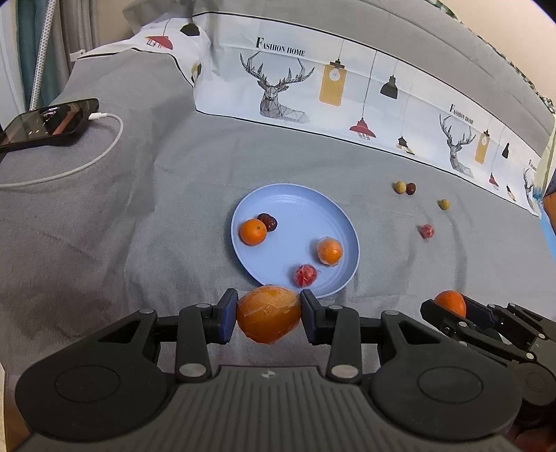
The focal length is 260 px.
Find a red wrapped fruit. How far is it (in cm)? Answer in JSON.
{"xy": [306, 275], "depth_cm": 34.4}
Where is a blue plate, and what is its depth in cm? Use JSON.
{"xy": [302, 212], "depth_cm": 42.8}
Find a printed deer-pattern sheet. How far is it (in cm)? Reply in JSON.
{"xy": [348, 90], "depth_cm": 59.9}
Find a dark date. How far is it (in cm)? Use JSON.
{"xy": [268, 222], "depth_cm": 38.5}
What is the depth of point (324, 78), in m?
0.58
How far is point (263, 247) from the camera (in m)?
0.38
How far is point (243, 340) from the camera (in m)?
0.30
